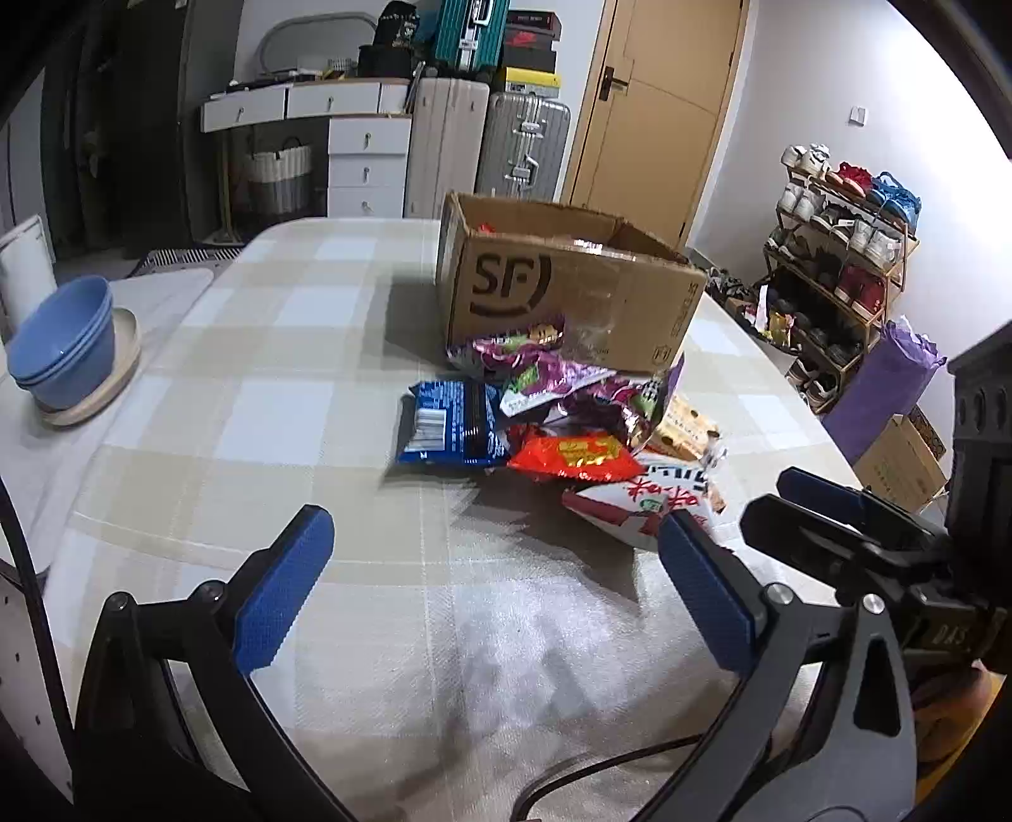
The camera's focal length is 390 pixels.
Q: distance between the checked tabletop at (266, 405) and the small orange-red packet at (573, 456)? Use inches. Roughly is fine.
9 in
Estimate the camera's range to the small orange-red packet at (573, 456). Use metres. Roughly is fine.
0.22 m
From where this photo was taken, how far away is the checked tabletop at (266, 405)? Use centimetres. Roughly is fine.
28 cm
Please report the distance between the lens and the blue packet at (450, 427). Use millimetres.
256 mm
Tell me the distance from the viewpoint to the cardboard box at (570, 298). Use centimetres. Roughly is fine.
31 cm
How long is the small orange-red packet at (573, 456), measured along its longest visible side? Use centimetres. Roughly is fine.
7 cm
